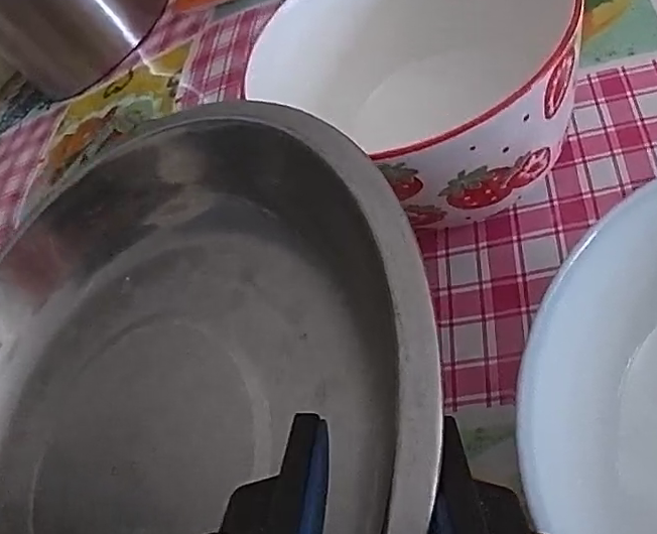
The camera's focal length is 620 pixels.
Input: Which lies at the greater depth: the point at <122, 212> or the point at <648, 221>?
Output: The point at <122, 212>
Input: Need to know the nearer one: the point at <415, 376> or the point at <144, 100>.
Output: The point at <415, 376>
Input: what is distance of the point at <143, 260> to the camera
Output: ~21.4 centimetres
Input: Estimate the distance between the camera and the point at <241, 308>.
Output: ~18.2 centimetres
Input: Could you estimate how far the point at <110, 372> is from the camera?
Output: ~20.8 centimetres
